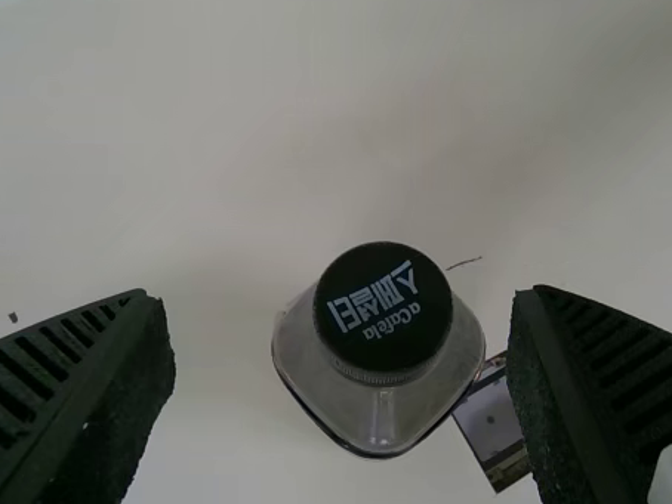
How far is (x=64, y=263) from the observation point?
347 mm

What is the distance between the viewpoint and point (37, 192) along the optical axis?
1.197 ft

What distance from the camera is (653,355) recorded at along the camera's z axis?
0.092 metres

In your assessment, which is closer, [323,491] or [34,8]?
[323,491]

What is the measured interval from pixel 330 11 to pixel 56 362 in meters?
0.366

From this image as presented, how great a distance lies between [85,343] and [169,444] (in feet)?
0.732

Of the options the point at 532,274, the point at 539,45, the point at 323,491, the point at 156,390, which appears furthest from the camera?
the point at 539,45

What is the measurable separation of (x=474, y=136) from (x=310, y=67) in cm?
12.0

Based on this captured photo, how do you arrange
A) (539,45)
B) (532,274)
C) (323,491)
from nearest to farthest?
(323,491)
(532,274)
(539,45)

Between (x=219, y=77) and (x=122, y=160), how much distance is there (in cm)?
8.4

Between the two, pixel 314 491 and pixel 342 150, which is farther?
pixel 342 150

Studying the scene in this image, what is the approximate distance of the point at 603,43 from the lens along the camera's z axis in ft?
1.281

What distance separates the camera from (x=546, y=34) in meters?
0.395

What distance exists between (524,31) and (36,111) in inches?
13.09

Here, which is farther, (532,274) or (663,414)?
(532,274)

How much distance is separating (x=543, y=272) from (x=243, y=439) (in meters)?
0.193

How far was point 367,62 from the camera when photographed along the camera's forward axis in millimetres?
391

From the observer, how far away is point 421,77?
0.385m

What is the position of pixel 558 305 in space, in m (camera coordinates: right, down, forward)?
(0.043, 0.010, 0.109)

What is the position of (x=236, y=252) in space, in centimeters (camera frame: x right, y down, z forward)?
(-5.8, 0.0, 34.5)

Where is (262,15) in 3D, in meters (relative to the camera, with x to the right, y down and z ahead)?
(-0.051, -0.166, 0.408)

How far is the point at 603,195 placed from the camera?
13.72 inches

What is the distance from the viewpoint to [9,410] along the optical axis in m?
0.089
